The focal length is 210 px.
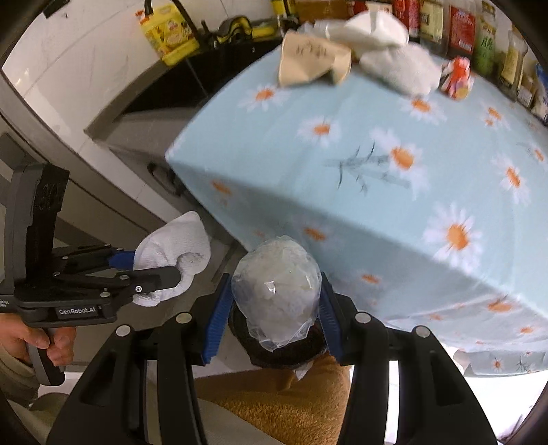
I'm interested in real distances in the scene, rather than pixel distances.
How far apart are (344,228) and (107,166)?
0.72 metres

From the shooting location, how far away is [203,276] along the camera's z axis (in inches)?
43.36

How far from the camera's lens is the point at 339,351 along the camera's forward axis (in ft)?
0.22

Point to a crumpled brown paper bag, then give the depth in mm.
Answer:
(308, 61), 176 mm

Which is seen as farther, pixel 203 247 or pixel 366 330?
pixel 203 247

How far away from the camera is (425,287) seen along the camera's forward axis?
0.15m

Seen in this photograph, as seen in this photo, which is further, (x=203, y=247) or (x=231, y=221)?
(x=231, y=221)

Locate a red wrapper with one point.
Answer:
(457, 77)

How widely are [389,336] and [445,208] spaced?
0.11m

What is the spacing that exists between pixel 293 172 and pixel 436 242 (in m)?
0.12

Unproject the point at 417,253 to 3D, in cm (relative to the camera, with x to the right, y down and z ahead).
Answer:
(9.7, 1.7, 11.5)

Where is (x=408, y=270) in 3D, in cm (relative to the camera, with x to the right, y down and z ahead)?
(11.3, 3.6, 14.4)

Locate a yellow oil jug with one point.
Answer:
(170,32)

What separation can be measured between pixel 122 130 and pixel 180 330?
46.6 centimetres

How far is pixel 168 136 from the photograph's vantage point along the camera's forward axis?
24.3cm

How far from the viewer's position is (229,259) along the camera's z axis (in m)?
1.10

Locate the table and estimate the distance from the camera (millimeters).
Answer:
[360,191], 139 millimeters

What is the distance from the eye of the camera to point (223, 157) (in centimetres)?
18.9

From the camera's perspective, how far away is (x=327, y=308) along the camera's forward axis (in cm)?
8.8

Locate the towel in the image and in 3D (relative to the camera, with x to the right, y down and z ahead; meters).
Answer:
[174, 251], at (-0.078, 0.019, 0.156)

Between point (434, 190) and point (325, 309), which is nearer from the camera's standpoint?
point (325, 309)

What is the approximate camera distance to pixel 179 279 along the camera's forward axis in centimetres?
15.5
